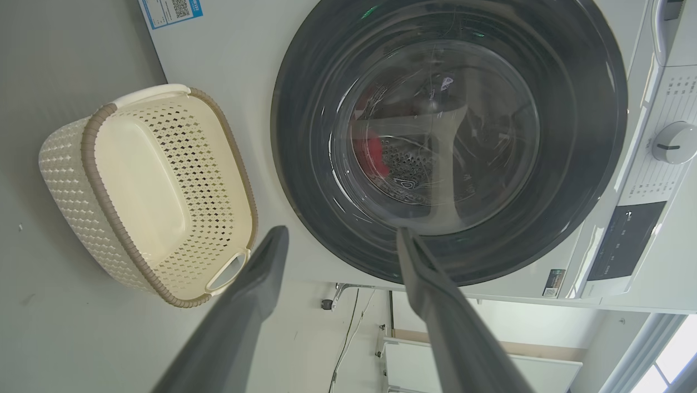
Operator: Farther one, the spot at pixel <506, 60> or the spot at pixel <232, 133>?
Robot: the spot at pixel <232, 133>
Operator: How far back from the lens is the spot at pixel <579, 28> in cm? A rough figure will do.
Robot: 29 cm
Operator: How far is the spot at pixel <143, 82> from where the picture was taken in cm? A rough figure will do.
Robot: 41 cm
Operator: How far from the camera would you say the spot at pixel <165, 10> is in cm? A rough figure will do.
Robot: 38 cm
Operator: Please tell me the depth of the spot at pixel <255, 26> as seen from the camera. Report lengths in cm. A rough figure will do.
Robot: 37 cm
